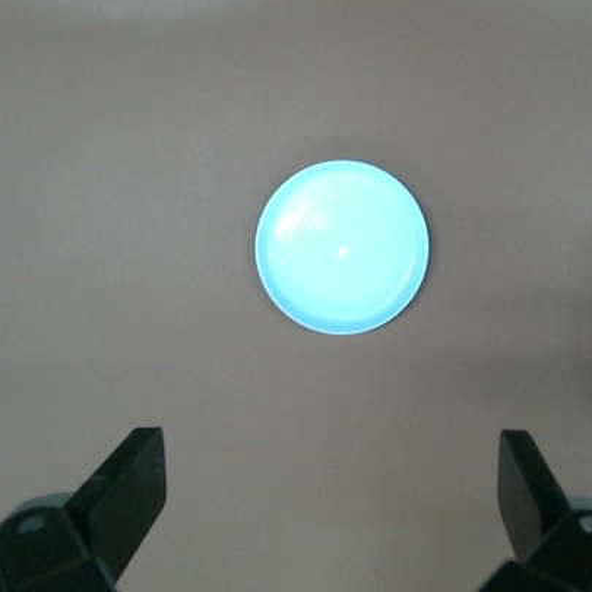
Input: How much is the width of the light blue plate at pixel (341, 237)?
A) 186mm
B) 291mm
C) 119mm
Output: A
